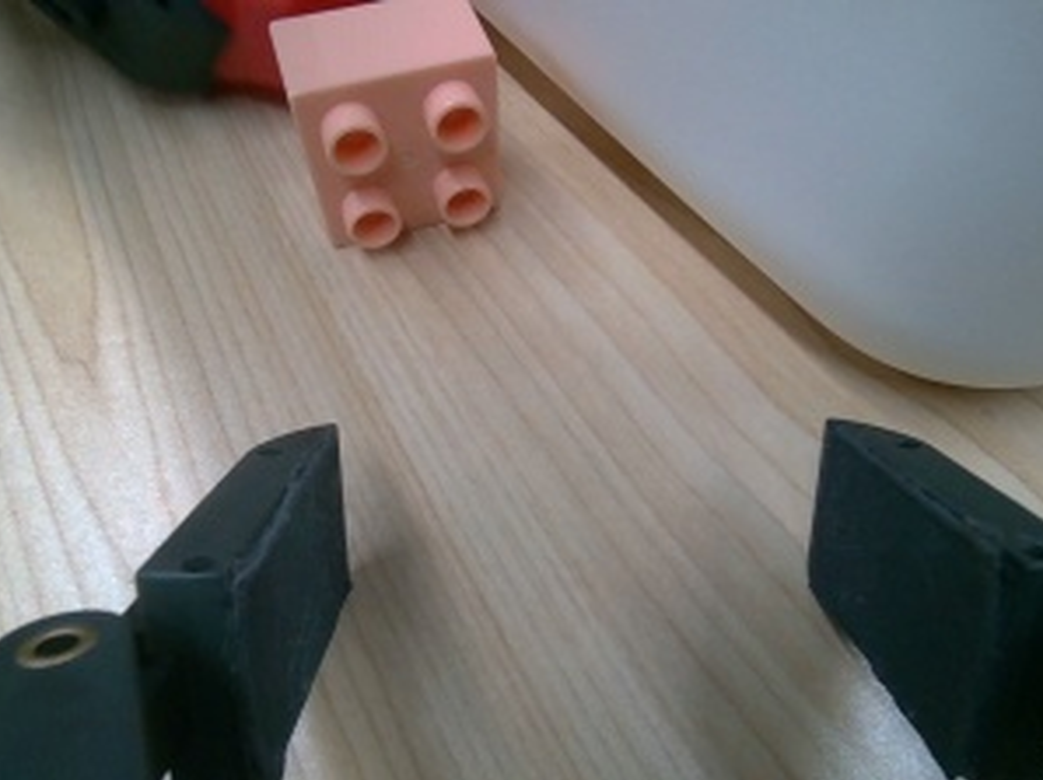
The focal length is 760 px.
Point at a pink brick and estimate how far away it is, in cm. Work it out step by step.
Pixel: (386, 61)
Edges: (303, 139), (494, 95)
Span in pixels = sqrt((494 - 303)**2 + (139 - 95)**2) = 196 px
Physical span ~ 3.1 cm
Depth = focal length * physical span / span in pixels = 760 * 3.1 / 196 = 12.0 cm
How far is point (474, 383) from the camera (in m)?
0.122
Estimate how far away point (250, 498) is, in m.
0.071
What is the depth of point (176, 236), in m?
0.139
